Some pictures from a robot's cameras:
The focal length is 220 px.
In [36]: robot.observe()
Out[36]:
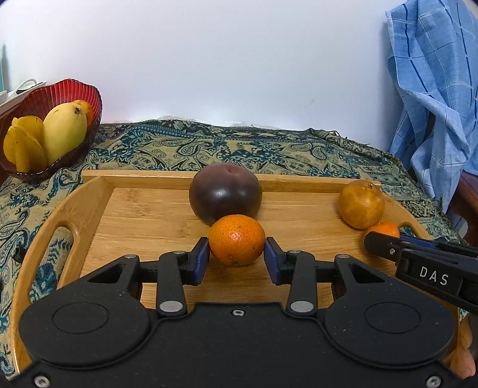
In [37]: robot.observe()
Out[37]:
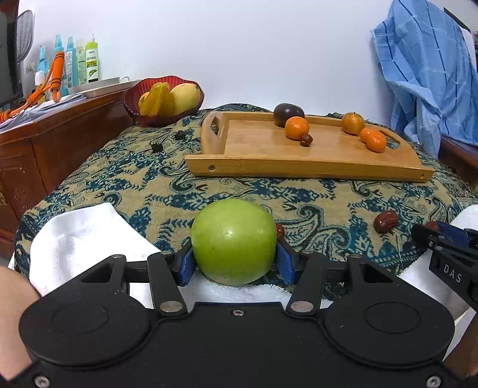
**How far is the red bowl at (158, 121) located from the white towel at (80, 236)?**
The straight-line distance between the red bowl at (158, 121) and the white towel at (80, 236) is 15.4 inches.

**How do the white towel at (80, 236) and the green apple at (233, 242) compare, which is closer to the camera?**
The nearer to the camera, of the white towel at (80, 236) and the green apple at (233, 242), is the green apple.

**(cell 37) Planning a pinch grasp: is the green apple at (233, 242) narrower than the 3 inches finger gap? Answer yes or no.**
yes

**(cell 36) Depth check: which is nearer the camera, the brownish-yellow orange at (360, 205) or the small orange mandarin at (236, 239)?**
Of the brownish-yellow orange at (360, 205) and the small orange mandarin at (236, 239), the camera is closer to the small orange mandarin.

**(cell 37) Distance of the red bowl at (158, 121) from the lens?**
The camera depth at the red bowl at (158, 121) is 19.4 inches.

